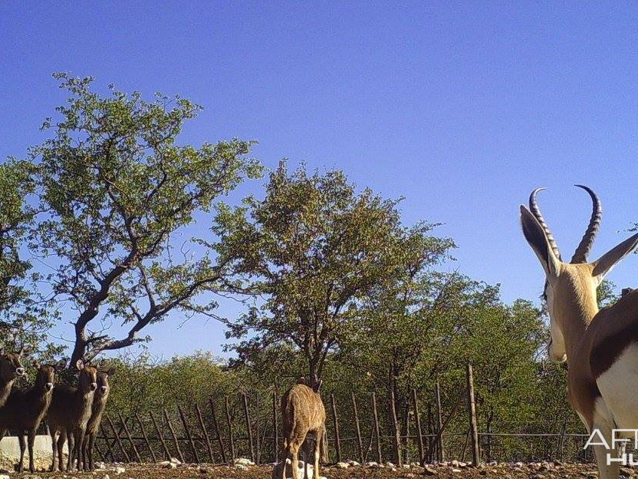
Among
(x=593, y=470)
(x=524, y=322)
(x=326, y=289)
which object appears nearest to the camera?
(x=593, y=470)

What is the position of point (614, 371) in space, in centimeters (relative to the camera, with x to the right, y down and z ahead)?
(138, 62, 332)

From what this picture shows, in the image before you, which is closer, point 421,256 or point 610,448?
point 610,448

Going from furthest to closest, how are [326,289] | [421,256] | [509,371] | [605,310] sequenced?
[509,371] → [421,256] → [326,289] → [605,310]

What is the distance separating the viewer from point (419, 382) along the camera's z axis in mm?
24070

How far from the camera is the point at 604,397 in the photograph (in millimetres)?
3488

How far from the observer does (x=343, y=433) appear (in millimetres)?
33571

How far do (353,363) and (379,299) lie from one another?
212 centimetres

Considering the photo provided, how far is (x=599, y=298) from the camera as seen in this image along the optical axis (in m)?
25.4

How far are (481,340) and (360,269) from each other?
9.44 metres

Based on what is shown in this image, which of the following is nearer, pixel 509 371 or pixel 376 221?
pixel 376 221

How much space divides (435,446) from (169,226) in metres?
13.1

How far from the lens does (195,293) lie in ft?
68.7

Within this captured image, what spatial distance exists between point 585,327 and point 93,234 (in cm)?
1784

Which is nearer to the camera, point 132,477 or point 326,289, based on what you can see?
point 132,477

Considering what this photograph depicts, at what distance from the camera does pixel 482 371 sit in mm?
26525

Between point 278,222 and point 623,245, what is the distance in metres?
14.5

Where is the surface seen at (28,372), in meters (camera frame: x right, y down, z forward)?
(-7.83, 3.59, 19.06)

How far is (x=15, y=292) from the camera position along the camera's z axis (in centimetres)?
2008

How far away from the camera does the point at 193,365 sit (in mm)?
39518

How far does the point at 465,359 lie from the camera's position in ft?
78.4

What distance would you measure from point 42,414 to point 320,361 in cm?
711

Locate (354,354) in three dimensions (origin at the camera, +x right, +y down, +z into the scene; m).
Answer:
(0.99, 3.20, 19.76)
